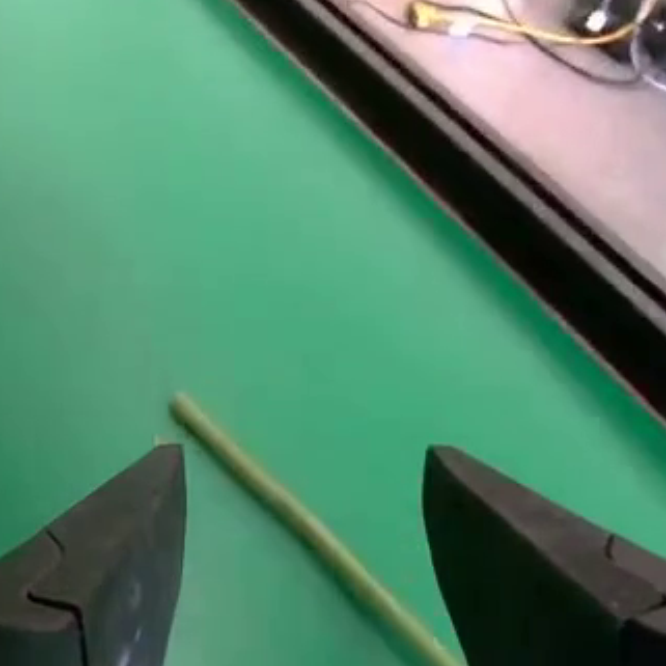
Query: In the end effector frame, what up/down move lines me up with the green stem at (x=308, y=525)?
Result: 2.9 centimeters down.
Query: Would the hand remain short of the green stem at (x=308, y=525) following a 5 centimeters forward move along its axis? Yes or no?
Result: No.
